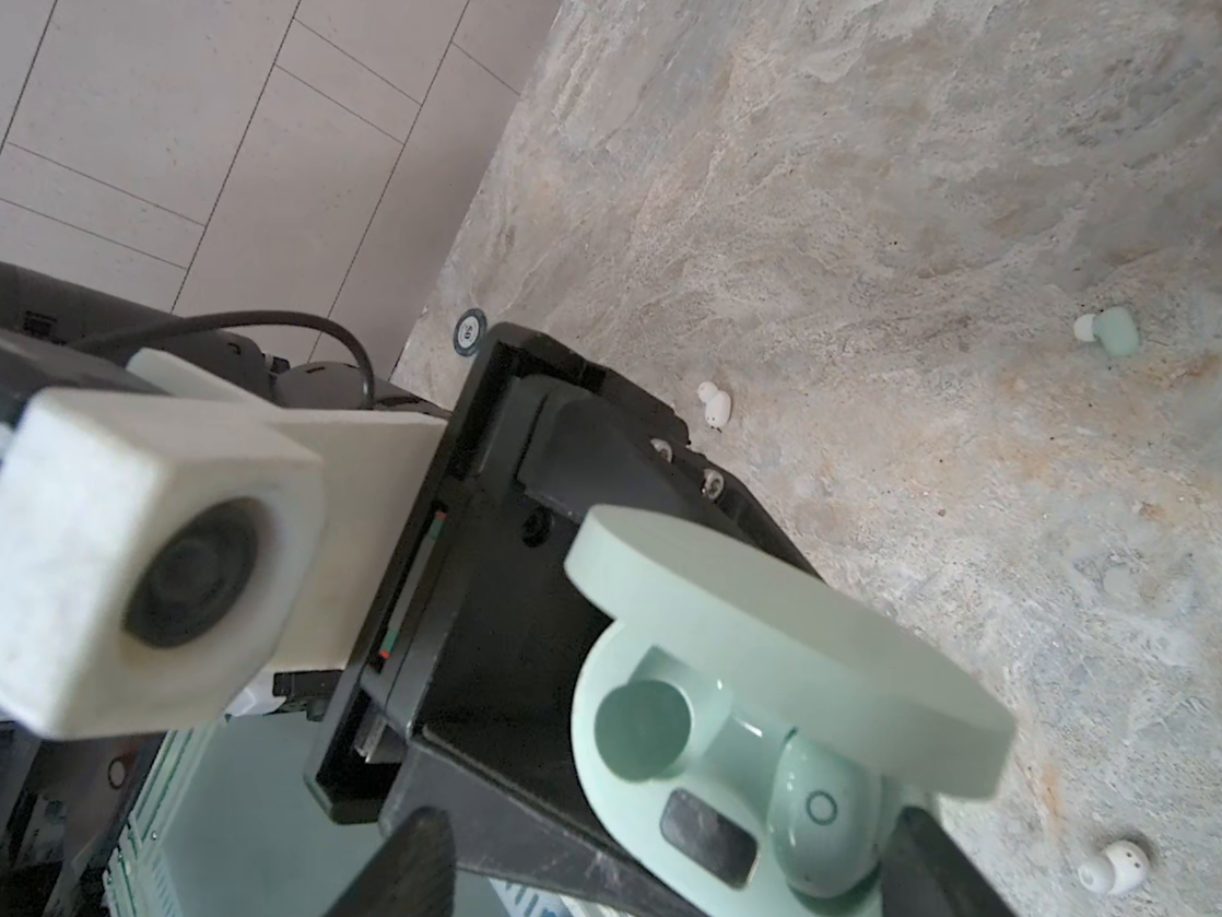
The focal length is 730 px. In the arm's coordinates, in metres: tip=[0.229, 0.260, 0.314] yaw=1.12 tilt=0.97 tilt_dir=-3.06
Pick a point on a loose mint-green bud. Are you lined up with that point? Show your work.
Loose mint-green bud: at (1107, 329)
Spot straight below the gripper: (722, 833)
Error right in the picture: about 0.053 m
Error up in the picture: about 0.166 m
Picture right, in the arm's axes = (cos(yaw), sin(yaw)) = (cos(1.12), sin(1.12)) = (0.436, 0.900)
Picture up, in the arm's axes = (-sin(yaw), cos(yaw)) = (-0.900, 0.436)
Move = error right * picture right + error up * picture up = 0.053 * (0.436, 0.900) + 0.166 * (-0.900, 0.436) = (-0.126, 0.120) m
New position = tip + move = (0.229, 0.260) + (-0.126, 0.120) = (0.103, 0.380) m
Length of the move = sqrt((-0.126)^2 + 0.120^2) = 0.174 m
Lined up (within 0.02 m)? 0.174 >= 0.02, so no
